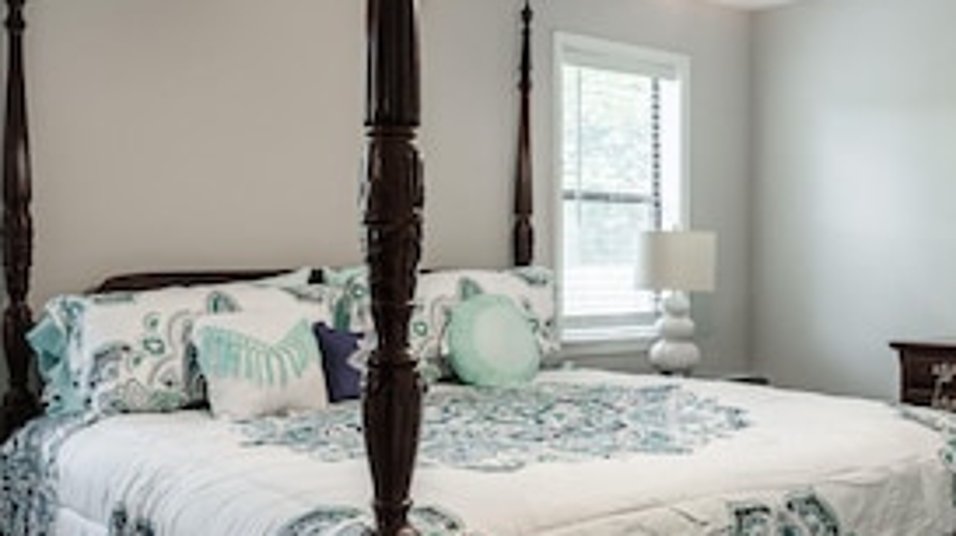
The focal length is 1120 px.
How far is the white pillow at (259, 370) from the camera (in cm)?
319.7
